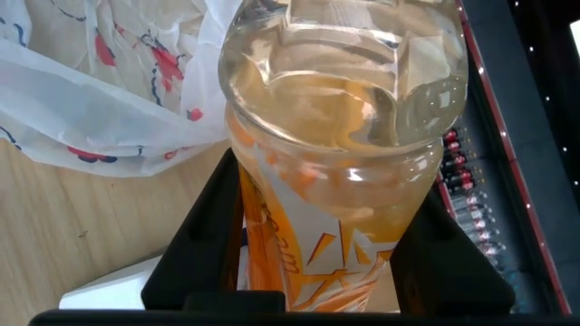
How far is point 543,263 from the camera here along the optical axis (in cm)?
144.1

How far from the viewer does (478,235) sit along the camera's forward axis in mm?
1548

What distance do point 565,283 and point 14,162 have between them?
2.072 meters

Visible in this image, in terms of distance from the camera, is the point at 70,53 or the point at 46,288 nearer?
the point at 46,288

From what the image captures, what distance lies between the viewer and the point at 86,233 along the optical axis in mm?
178

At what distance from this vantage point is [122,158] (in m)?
0.197

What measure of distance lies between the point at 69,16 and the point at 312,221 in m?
0.248

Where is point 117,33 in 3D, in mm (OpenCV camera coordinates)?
(-148, -111, 256)

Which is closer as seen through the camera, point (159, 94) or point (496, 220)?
point (159, 94)

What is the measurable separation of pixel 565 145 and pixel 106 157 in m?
1.929

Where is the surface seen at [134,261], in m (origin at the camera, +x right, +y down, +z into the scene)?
(-0.103, 0.067, 0.198)

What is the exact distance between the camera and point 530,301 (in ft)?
4.984

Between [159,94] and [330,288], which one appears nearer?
[330,288]

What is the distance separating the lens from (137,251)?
20.2 cm

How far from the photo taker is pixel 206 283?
6.8 cm

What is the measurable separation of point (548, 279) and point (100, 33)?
1977 millimetres

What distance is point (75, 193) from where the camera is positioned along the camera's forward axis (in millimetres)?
179

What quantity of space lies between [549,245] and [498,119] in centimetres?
66.9

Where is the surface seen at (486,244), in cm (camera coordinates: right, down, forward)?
(103.0, 43.5, 154.4)

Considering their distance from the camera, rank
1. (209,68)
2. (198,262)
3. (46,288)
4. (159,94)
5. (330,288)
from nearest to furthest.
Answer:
(198,262) → (330,288) → (46,288) → (159,94) → (209,68)

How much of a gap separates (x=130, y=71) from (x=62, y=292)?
181mm

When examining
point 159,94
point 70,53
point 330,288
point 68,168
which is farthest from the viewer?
point 159,94

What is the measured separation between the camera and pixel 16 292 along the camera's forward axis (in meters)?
0.141
